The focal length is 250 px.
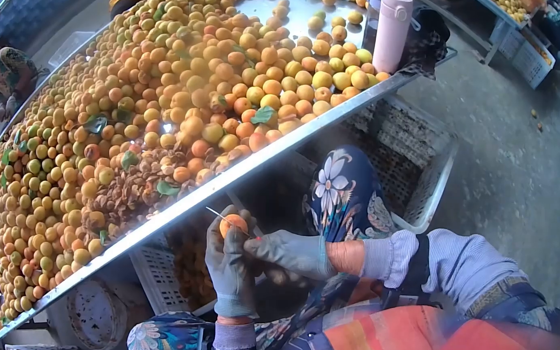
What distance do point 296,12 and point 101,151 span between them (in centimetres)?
71.4

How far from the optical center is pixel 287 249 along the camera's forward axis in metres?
0.306

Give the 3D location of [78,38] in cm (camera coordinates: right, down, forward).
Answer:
(-148.5, -108.4, 119.3)

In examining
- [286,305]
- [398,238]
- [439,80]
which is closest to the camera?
[398,238]

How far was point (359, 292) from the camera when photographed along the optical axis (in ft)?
1.186

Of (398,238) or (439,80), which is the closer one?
(398,238)

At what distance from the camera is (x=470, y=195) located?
804 mm

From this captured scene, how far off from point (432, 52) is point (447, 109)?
1.919 ft

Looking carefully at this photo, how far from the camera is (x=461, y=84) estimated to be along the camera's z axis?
1023mm

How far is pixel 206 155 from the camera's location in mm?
459

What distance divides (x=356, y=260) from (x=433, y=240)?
108mm

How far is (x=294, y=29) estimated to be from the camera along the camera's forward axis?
2.116ft

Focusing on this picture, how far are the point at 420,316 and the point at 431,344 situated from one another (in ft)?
0.142

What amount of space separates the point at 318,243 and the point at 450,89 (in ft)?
3.985

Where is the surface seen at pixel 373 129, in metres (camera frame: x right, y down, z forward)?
(0.356, -0.173, 0.886)

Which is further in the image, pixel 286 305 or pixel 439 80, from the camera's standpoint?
pixel 439 80

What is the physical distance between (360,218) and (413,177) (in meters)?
0.583

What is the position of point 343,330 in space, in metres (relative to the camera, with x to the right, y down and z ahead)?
(0.080, 0.183, 0.248)

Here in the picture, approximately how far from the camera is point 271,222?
0.888m

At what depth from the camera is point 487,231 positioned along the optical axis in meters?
0.773

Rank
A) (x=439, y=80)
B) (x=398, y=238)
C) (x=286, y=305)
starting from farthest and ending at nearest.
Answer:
(x=439, y=80) → (x=286, y=305) → (x=398, y=238)

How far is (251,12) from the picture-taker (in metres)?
0.721
